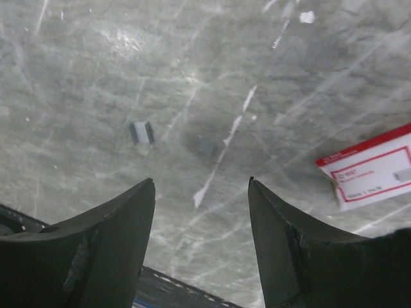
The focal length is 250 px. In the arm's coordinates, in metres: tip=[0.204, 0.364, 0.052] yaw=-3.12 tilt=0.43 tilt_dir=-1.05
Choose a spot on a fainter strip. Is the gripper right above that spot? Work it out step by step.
Fainter strip: pixel (205, 146)
Going straight down, the gripper lands at: (213, 155)
Offset right in the image ≈ -0.006 m
Offset up in the image ≈ 0.006 m
Image right, in the arm's axes = (cos(yaw), sin(yaw)) = (cos(-3.12), sin(-3.12)) = (-1.000, -0.022)
Image up, in the arm's axes = (-sin(yaw), cos(yaw)) = (0.022, -1.000)
Move = offset right · image right + offset up · image up = -0.006 · (-1.000, -0.022) + 0.006 · (0.022, -1.000) = (0.006, -0.006) m
Target = tip + move = (0.204, 0.364) + (0.006, -0.006) = (0.210, 0.358) m
Distance to move = √(0.006² + (-0.006)²) = 0.008 m
Lined up (within 0.02 m)? 0.008 < 0.02, so yes
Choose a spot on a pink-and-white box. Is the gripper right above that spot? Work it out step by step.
Pink-and-white box: pixel (372, 168)
Going straight down, the gripper lands at: (213, 155)
Offset right in the image ≈ 0.098 m
Offset up in the image ≈ 0.007 m (measured parallel to the ground, though from here the point appears below the landing spot)
Image right, in the arm's axes = (cos(yaw), sin(yaw)) = (cos(-3.12), sin(-3.12)) = (-1.000, -0.022)
Image up, in the arm's axes = (-sin(yaw), cos(yaw)) = (0.022, -1.000)
Move = offset right · image right + offset up · image up = 0.098 · (-1.000, -0.022) + 0.007 · (0.022, -1.000) = (-0.098, -0.009) m
Target = tip + move = (0.204, 0.364) + (-0.098, -0.009) = (0.106, 0.355) m
Distance to move = √((-0.098)² + (-0.009)²) = 0.098 m
Lined up (within 0.02 m)? 0.098 ≥ 0.02, so no
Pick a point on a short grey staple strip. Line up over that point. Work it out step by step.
Short grey staple strip: pixel (141, 132)
Going straight down, the gripper lands at: (213, 155)
Offset right in the image ≈ -0.053 m
Offset up in the image ≈ 0.014 m
Image right, in the arm's axes = (cos(yaw), sin(yaw)) = (cos(-3.12), sin(-3.12)) = (-1.000, -0.022)
Image up, in the arm's axes = (-sin(yaw), cos(yaw)) = (0.022, -1.000)
Move = offset right · image right + offset up · image up = -0.053 · (-1.000, -0.022) + 0.014 · (0.022, -1.000) = (0.053, -0.013) m
Target = tip + move = (0.204, 0.364) + (0.053, -0.013) = (0.257, 0.351) m
Distance to move = √(0.053² + (-0.013)²) = 0.055 m
Lined up before the move (within 0.02 m)? 0.055 ≥ 0.02, so no
